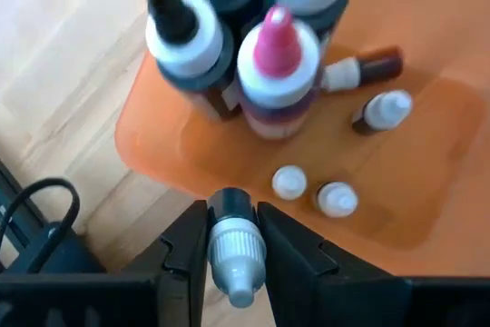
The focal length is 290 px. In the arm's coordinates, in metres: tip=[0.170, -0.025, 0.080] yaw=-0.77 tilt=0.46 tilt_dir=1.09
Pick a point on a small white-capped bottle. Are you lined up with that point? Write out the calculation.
Small white-capped bottle: pixel (232, 245)
Spot straight below the gripper: (237, 217)
Offset right in the picture ~ 0.000 m
Offset up in the picture ~ -0.004 m
Picture right, in the arm's axes = (cos(yaw), sin(yaw)) = (cos(-0.77), sin(-0.77)) = (0.718, -0.696)
Picture up, in the arm's axes = (-sin(yaw), cos(yaw)) = (0.696, 0.718)
Move = offset right * picture right + offset up * picture up = 0.000 * (0.718, -0.696) + (-0.004) * (0.696, 0.718) = (-0.003, -0.003) m
New position = tip + move = (0.170, -0.025) + (-0.003, -0.003) = (0.167, -0.028) m
Distance to move = sqrt((-0.003)**2 + (-0.003)**2) = 0.004 m
Lined up (within 0.02 m)? 0.004 < 0.02, so yes
